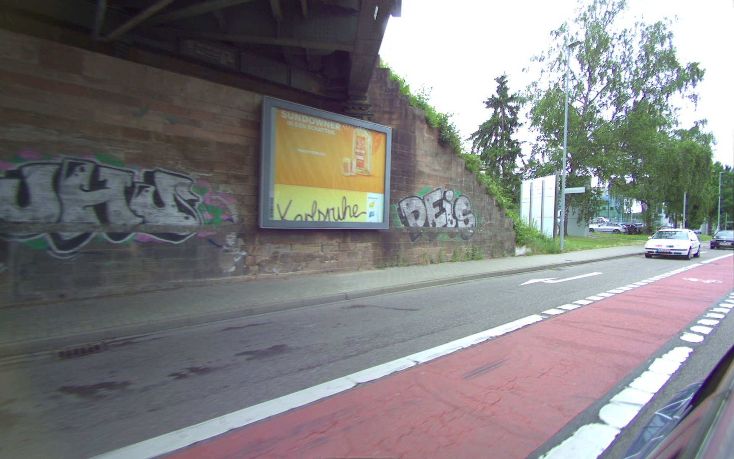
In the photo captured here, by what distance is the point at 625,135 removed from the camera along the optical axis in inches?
1153

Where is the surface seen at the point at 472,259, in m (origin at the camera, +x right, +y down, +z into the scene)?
(4.04, 1.21, 13.88)

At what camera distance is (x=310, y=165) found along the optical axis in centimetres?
912

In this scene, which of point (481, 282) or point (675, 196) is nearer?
point (481, 282)

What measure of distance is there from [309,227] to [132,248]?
12.0 feet

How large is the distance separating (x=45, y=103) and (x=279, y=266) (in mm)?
5083

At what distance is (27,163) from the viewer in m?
6.03

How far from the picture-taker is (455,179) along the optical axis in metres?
13.4

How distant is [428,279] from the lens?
9458 millimetres

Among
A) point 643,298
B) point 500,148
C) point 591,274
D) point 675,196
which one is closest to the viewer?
point 643,298

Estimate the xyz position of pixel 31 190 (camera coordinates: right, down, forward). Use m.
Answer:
(-5.28, -0.54, 6.07)

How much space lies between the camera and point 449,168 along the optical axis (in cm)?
1314

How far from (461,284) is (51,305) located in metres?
8.11

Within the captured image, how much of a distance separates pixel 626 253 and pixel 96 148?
2257 centimetres

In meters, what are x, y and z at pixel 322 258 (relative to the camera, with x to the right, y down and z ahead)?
(-1.01, 0.82, 9.68)

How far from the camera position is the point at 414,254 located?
39.2ft

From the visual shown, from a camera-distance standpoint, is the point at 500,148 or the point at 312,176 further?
the point at 500,148

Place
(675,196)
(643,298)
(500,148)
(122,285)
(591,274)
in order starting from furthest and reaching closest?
(675,196), (500,148), (591,274), (643,298), (122,285)

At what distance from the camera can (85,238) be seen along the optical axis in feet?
21.2

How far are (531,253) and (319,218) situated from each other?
11221 millimetres

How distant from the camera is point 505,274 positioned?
1144 centimetres

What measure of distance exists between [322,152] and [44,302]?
6.01m

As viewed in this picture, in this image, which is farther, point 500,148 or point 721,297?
point 500,148
